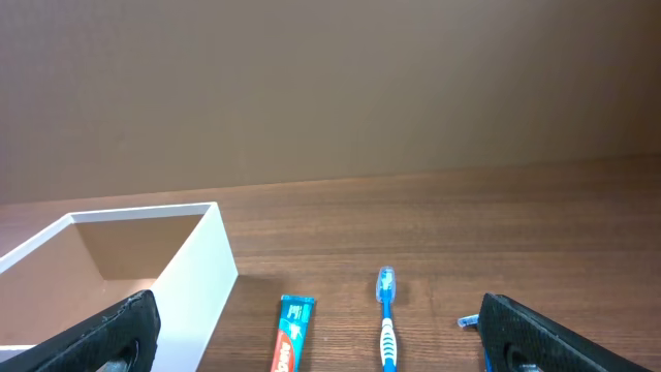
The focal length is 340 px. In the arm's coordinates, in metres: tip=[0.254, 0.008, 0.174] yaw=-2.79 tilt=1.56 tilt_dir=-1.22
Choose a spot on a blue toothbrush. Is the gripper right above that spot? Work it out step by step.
Blue toothbrush: at (386, 274)
Going straight down, the gripper lands: below the image
Gap right in the image ≈ 0.043 m
Gap up in the image ≈ 0.202 m
Image right, in the arm's axes = (cos(yaw), sin(yaw)) = (cos(-2.79), sin(-2.79)) = (-0.939, -0.344)
Image up, in the arm's axes = (-sin(yaw), cos(yaw)) = (0.344, -0.939)
Move = gap right × image right + gap up × image up = 0.043 × (-0.939, -0.344) + 0.202 × (0.344, -0.939) = (0.029, -0.204) m
New position = tip + move = (0.254, 0.008) + (0.029, -0.204) = (0.283, -0.196) m
Distance to move = √(0.029² + (-0.204)²) = 0.206 m
Lined up (within 0.02 m)? 0.206 ≥ 0.02, so no
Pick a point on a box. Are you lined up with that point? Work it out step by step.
Box: at (108, 253)
Going straight down, the gripper lands: below the image
Gap right in the image ≈ -0.281 m
Gap up in the image ≈ 0.254 m
Image right, in the arm's axes = (cos(yaw), sin(yaw)) = (cos(-2.79), sin(-2.79)) = (-0.939, -0.344)
Image up, in the arm's axes = (-sin(yaw), cos(yaw)) = (0.344, -0.939)
Move = gap right × image right + gap up × image up = -0.281 × (-0.939, -0.344) + 0.254 × (0.344, -0.939) = (0.351, -0.142) m
New position = tip + move = (0.254, 0.008) + (0.351, -0.142) = (0.605, -0.134) m
Distance to move = √(0.351² + (-0.142)²) = 0.379 m
Lined up (within 0.02 m)? 0.379 ≥ 0.02, so no
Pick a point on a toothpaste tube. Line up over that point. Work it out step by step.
Toothpaste tube: at (296, 305)
Going straight down, the gripper lands: below the image
Gap right in the image ≈ -0.051 m
Gap up in the image ≈ 0.182 m
Image right, in the arm's axes = (cos(yaw), sin(yaw)) = (cos(-2.79), sin(-2.79)) = (-0.939, -0.344)
Image up, in the arm's axes = (-sin(yaw), cos(yaw)) = (0.344, -0.939)
Move = gap right × image right + gap up × image up = -0.051 × (-0.939, -0.344) + 0.182 × (0.344, -0.939) = (0.110, -0.153) m
New position = tip + move = (0.254, 0.008) + (0.110, -0.153) = (0.364, -0.145) m
Distance to move = √(0.110² + (-0.153)²) = 0.188 m
Lined up before moving (within 0.02 m)? 0.188 ≥ 0.02, so no
